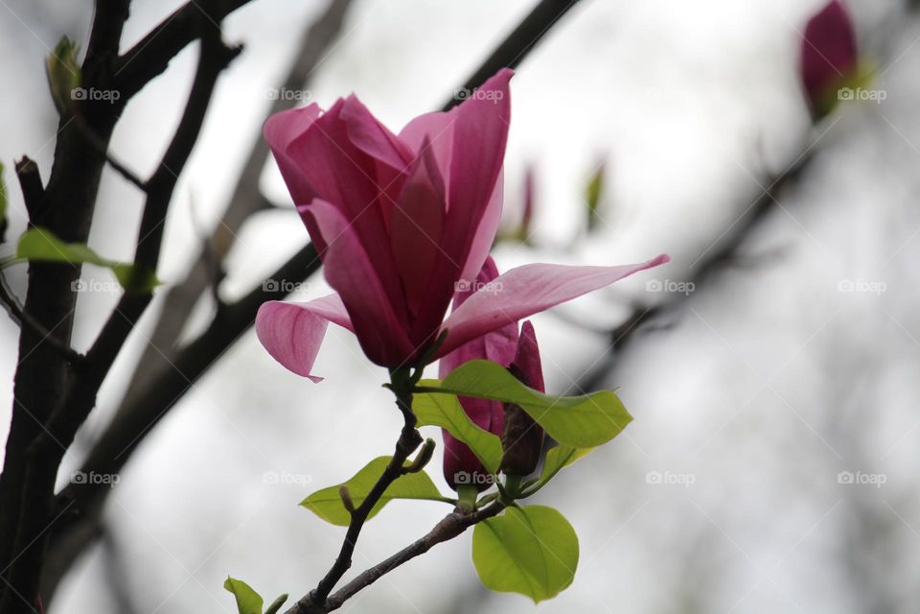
Q1. The magnolia petal located at <470, 194> — real length? Give it in cm. Leave out the unit.
A1. 7.9

Q2. The brown fuzzy bud sheath — real length? Give it in cm. Leave out the unit.
A2. 4.8

Q3. For my lab report, what is the width of the pink magnolia flower located at <405, 230>? Give it in cm. Leave out the unit.
A3. 10.8

Q4. Looking at the picture, what's the actual width of the brown fuzzy bud sheath? Give it in cm. Leave out the unit.
A4. 1.3

Q5. Give me the depth of the pink magnolia flower located at <405, 230>. Give it in cm. Leave out the unit.
A5. 39.5

